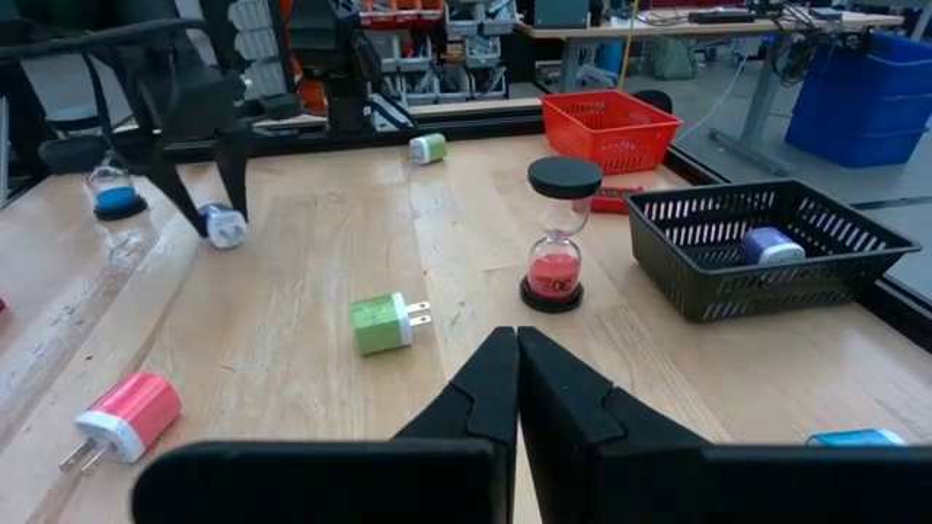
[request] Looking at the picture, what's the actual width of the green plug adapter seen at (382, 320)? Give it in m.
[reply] Roughly 0.035 meters.
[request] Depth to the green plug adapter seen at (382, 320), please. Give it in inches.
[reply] Roughly 11.3 inches.
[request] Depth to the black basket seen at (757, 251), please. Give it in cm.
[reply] Roughly 34.5 centimeters.
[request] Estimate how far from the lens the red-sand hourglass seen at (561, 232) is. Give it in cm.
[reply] Roughly 31.1 centimeters.
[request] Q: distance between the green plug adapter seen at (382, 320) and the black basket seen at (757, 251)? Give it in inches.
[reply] Roughly 10.8 inches.
